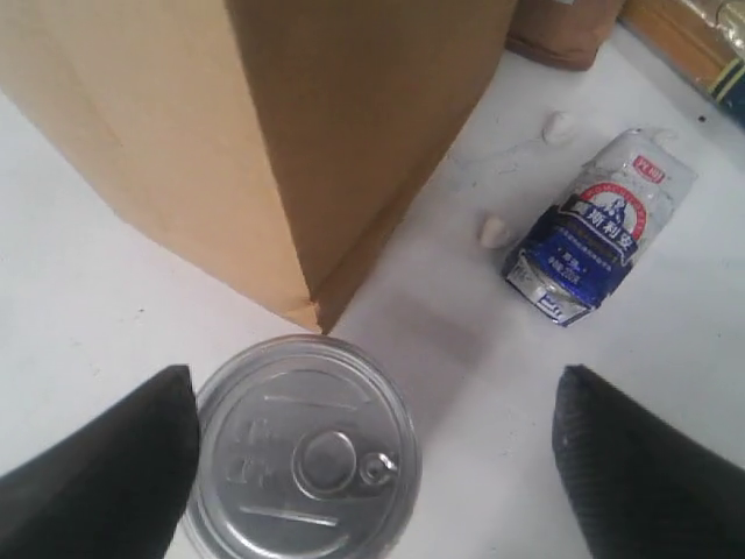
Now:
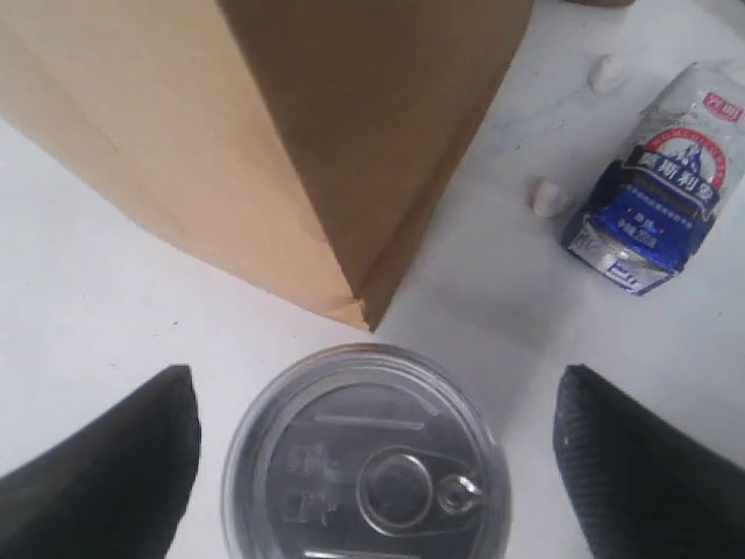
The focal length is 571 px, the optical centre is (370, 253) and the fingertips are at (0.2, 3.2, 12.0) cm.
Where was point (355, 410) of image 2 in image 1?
[298, 392]
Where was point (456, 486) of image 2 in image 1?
[377, 462]
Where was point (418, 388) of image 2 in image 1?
[355, 377]
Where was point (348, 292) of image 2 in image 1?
[306, 293]
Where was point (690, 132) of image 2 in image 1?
[619, 187]
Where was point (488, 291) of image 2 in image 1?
[432, 309]
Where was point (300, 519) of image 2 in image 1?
[241, 480]
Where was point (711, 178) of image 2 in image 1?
[632, 229]
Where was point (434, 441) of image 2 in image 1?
[363, 423]
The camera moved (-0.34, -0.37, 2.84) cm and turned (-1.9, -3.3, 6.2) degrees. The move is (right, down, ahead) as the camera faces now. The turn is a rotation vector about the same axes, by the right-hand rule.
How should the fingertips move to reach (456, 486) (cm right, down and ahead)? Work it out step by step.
Same point in image 1: (377, 462)
Lens distortion: small
Corrected for the turn = (377, 462) rotated by (1.9, 3.3, -6.2) degrees = (431, 438)
Shift in y = 438 - 486 = -48 px
Pixels from centre = 438 - 253 = 185 px
Depth = (focal length × move down - pixels from centre × move ahead) / shift = (571 × (-0.37) - 185 × 2.84) / (-48) = (-211.27 - 525.4) / (-48) = -736.67 / (-48) = 15.3 cm
Right of the camera = (x - centre x) × depth / focal length = (456 - 370) × 15.3 / 571 = 2.3 cm
Down from the camera = (y - centre y) × depth / focal length = (486 - 253) × 15.3 / 571 = 6.2 cm
From the fingertips = (right, down, depth) - fingertips = (2.3, 6.2, 15.3) - (0.2, 3.2, 12.0) = (2.1, 3.0, 3.3) cm
Would closing now pinch that exact spot? no
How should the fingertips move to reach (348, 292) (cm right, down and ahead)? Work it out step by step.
Same point in image 1: (306, 293)
Lens distortion: small, but the point shifts too little to triangulate reliably
Depth ≈ 20.0 cm
Right of the camera = (x - centre x) × depth / focal length = (348 - 370) × 20.0 / 571 = -0.8 cm
Down from the camera = (y - centre y) × depth / focal length = (292 - 253) × 20.0 / 571 = 1.4 cm
From the fingertips = (right, down, depth) - fingertips = (-0.8, 1.4, 20.0) - (0.2, 3.2, 12.0) = (-1.0, -1.8, 8.0) cm
Would closing now pinch that exact spot? no
